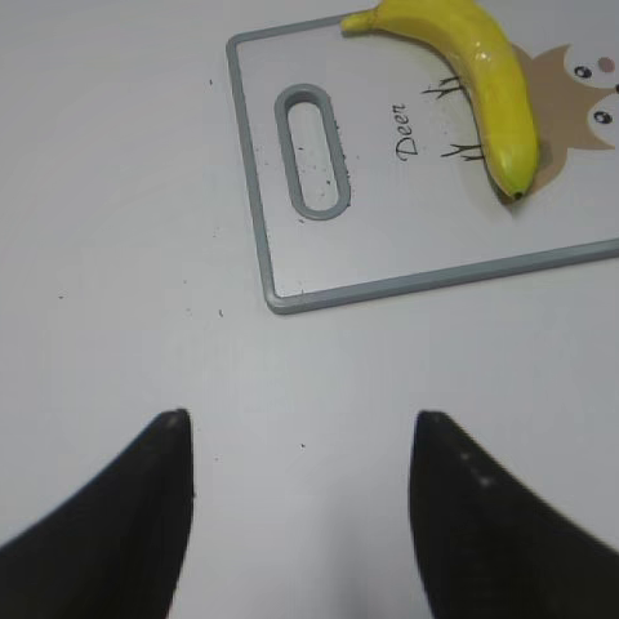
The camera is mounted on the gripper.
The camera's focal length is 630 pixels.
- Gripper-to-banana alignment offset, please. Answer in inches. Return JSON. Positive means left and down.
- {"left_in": -4.2, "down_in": -3.5}
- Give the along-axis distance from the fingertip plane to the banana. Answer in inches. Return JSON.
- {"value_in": 14.0}
